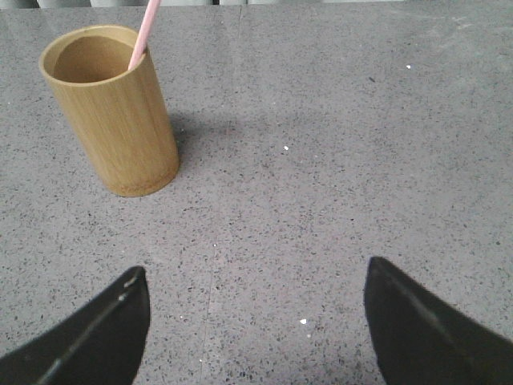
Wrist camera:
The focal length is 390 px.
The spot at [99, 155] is 6.0 centimetres above the work surface.
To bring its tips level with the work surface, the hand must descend 18.3 centimetres.
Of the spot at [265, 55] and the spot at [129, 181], the spot at [265, 55] is lower.
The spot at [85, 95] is 12.2 centimetres above the work surface.
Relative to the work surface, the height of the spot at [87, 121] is 9.8 centimetres.
